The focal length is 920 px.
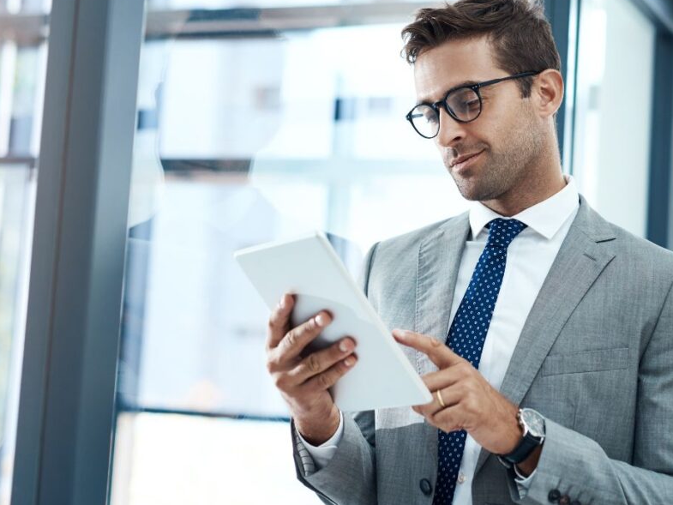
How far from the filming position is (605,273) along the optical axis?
4.71ft

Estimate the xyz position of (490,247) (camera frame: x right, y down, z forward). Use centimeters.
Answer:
(26, -1, 153)

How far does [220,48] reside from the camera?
5.25 ft

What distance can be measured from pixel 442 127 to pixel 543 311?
13.6 inches

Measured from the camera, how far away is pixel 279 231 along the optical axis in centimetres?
176

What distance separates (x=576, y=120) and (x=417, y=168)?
0.51 metres

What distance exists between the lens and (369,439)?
62.2 inches

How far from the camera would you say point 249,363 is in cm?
169

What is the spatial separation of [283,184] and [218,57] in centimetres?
28

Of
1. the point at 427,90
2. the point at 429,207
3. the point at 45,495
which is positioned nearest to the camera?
the point at 45,495

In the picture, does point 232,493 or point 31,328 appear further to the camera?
point 232,493

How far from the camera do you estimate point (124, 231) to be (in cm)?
135

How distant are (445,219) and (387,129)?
0.37 metres

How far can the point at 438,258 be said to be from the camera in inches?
62.1

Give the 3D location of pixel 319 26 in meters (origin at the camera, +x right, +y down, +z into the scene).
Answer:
(-0.03, -0.45, 1.82)

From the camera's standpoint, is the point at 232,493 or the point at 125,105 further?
the point at 232,493

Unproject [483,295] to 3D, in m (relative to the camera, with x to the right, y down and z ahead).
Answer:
(0.24, 0.07, 1.48)

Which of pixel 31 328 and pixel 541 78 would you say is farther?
pixel 541 78

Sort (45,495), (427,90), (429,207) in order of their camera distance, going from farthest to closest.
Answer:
1. (429,207)
2. (427,90)
3. (45,495)

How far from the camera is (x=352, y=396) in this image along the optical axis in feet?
4.21

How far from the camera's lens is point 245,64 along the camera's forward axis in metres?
1.67

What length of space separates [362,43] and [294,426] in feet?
2.82

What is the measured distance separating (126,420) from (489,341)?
581 mm
